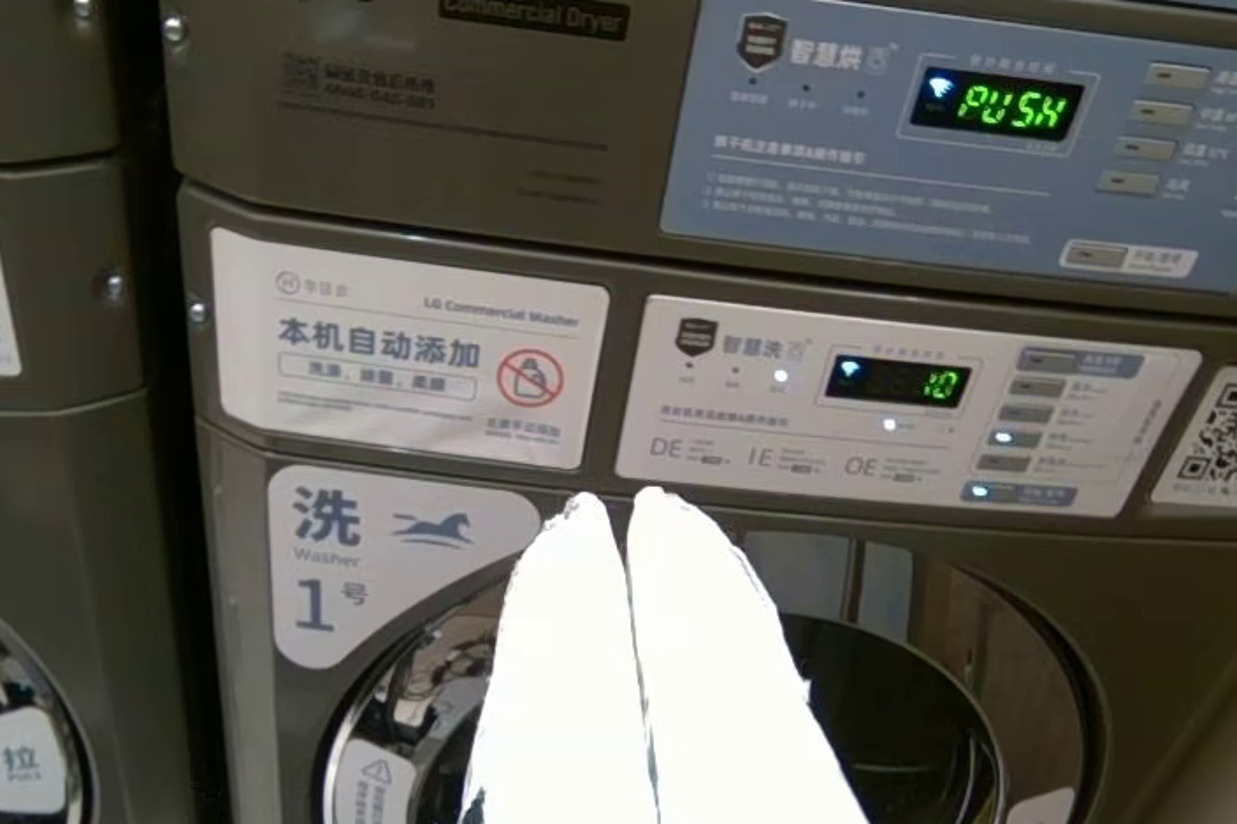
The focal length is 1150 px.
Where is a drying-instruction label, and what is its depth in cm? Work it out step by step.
Location: (394, 354)
Edges: (218, 325), (592, 382)
Size in the image = sqrt((592 - 218)^2 + (382 - 325)^2) = 378 px
Actual size: about 18.7 cm
Distance from the camera = focal length * actual size / size in the image = 1150 * 18.7 / 378 = 56.9 cm
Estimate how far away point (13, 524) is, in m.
0.657
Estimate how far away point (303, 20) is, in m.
0.466
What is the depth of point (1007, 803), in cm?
79.8
